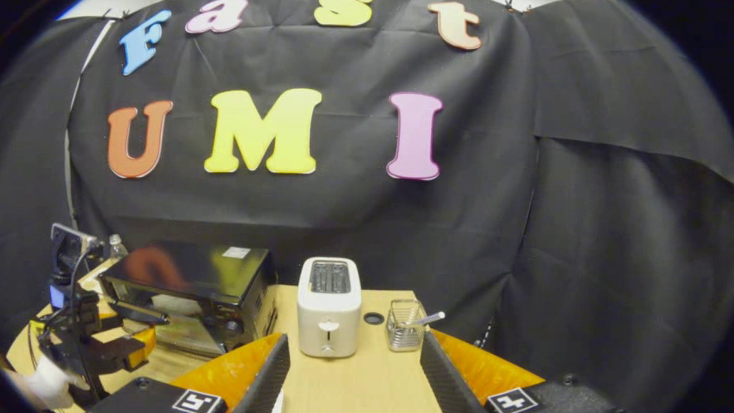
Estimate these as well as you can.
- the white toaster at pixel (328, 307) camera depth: 16.7 inches.
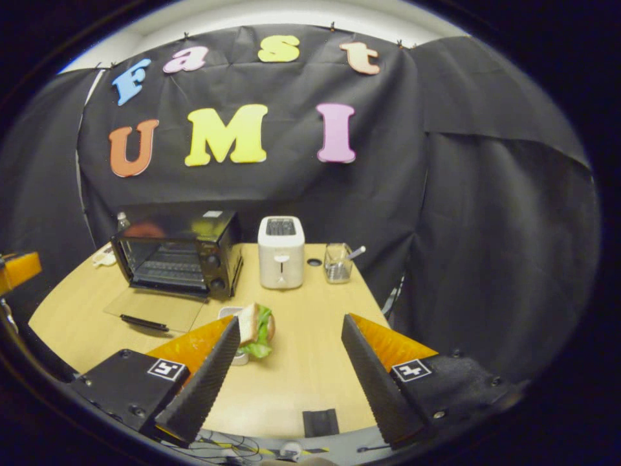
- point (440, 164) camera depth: 28.5 inches.
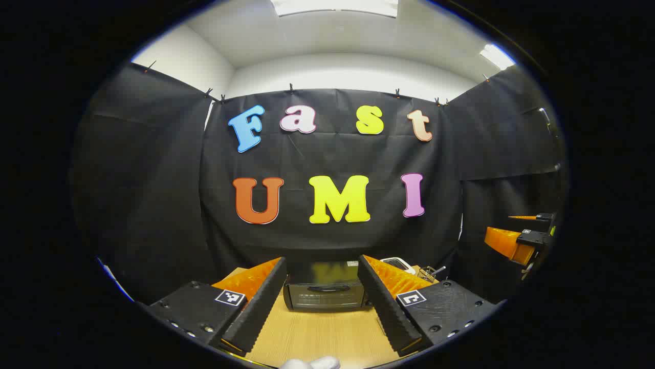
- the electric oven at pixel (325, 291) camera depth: 16.4 inches.
